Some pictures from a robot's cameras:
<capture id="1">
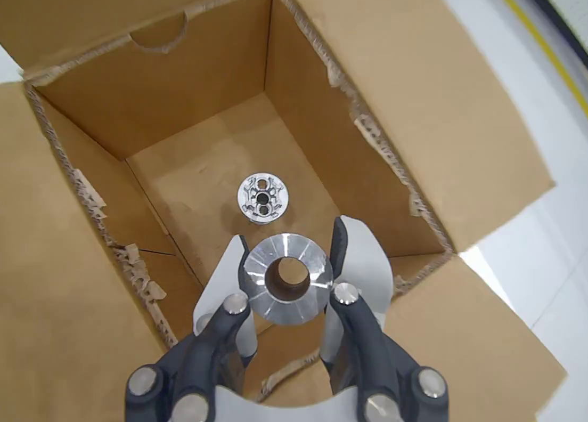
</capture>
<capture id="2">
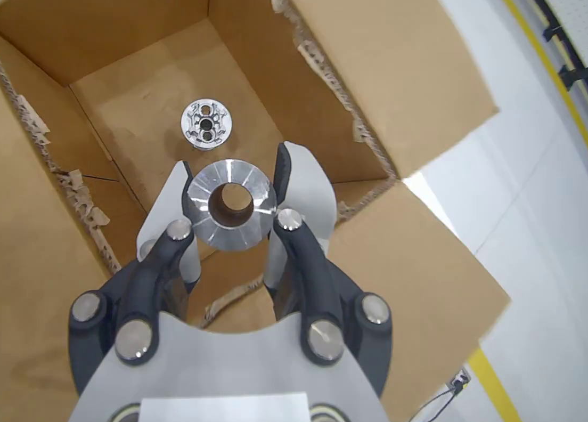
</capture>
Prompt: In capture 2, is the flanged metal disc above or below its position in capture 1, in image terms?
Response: above

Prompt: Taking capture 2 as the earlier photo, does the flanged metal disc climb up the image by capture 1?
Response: no

